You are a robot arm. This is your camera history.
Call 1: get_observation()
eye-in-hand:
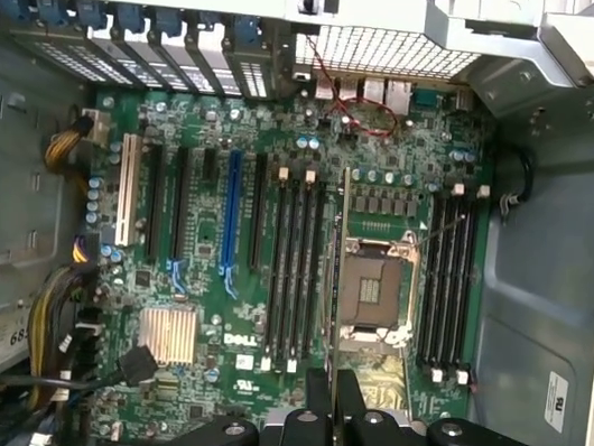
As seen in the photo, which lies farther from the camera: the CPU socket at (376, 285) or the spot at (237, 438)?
the CPU socket at (376, 285)
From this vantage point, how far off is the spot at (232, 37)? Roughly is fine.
238 mm
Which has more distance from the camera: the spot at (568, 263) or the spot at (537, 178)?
the spot at (537, 178)
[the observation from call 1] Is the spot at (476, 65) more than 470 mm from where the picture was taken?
no
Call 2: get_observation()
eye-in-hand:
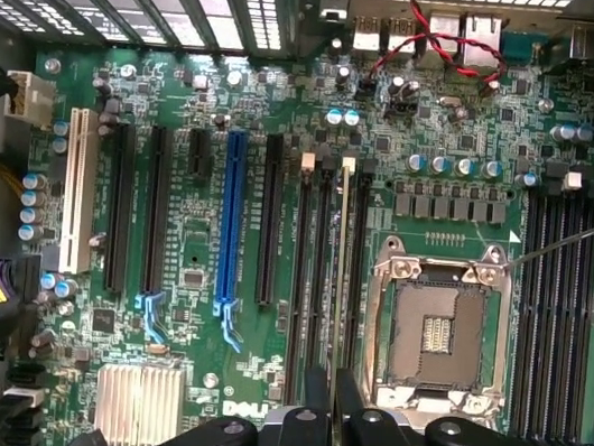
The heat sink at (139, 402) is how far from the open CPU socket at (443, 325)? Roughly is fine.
169 mm
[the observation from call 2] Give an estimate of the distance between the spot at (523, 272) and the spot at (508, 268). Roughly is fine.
12 mm
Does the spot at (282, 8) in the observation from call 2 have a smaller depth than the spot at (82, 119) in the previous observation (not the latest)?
yes
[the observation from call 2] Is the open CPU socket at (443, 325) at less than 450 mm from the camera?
yes
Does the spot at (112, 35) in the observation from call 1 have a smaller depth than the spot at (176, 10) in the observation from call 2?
no
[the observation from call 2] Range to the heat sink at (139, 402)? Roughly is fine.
236 mm
